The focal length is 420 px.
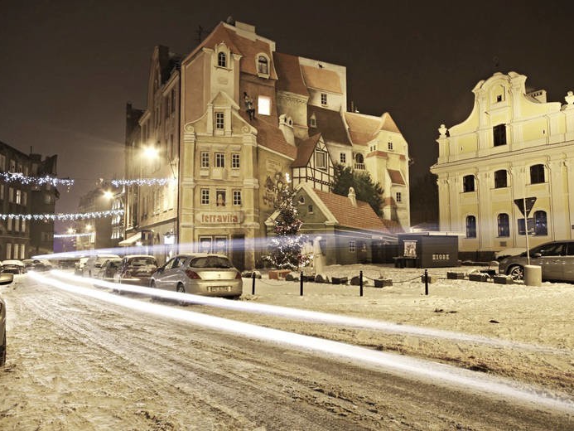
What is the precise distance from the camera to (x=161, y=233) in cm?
3750

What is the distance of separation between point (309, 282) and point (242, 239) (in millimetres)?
14032

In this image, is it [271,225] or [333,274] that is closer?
[333,274]

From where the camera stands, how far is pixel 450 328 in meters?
8.60

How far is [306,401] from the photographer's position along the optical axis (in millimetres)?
4459

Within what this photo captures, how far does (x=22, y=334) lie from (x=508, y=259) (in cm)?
1865

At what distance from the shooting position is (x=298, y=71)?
4624 cm

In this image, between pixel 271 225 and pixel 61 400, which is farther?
pixel 271 225

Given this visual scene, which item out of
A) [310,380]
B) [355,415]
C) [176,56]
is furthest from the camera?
[176,56]

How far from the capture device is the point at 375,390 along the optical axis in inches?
190

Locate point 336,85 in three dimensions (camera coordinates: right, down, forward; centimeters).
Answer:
(606, -1581, 5075)

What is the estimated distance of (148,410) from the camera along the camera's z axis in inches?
165

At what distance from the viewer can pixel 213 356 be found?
21.0ft

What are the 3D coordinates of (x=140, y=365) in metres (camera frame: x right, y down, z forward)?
(-2.06, 2.12, 5.89)

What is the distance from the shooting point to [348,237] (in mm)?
34696

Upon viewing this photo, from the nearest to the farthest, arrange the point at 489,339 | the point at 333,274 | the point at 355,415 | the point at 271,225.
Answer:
the point at 355,415
the point at 489,339
the point at 333,274
the point at 271,225

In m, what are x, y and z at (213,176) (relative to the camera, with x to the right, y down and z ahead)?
(-5.90, -3.15, 33.41)

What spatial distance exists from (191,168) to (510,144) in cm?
2649

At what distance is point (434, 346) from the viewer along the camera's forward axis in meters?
7.06

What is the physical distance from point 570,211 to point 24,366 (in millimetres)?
36406

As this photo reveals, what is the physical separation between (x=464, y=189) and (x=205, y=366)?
3682 centimetres

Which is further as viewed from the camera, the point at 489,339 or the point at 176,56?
the point at 176,56

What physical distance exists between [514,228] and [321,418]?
35.3 metres
